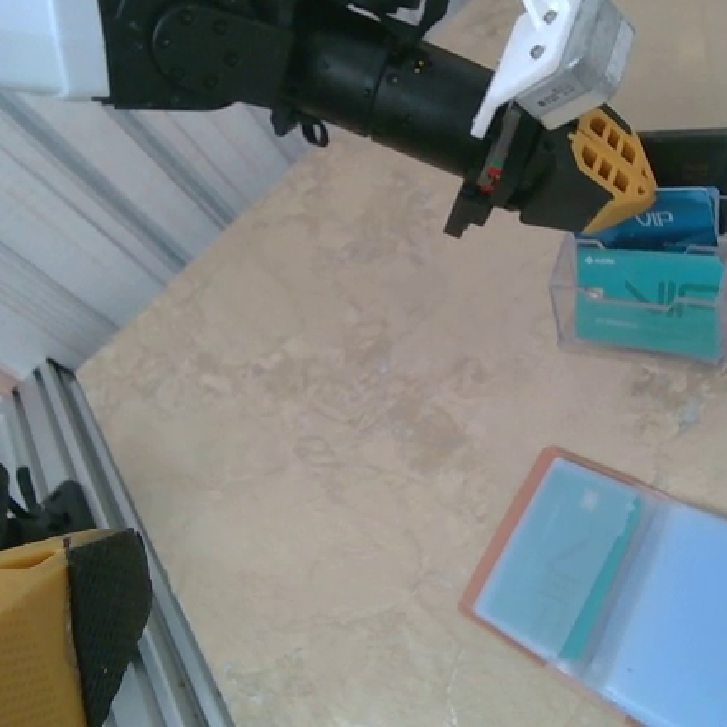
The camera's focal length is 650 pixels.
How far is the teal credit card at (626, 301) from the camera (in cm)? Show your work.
Physical size ≈ 8.4 cm
Opposite edges: (577, 298), (717, 307)
Size in pixels = √((717 - 577)² + (307 - 298)²) = 140 px
Distance = focal length × physical size / size in pixels = 650 × 8.4 / 140 = 39.0 cm
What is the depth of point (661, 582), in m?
0.309
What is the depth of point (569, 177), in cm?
31.8
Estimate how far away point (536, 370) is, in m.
0.426
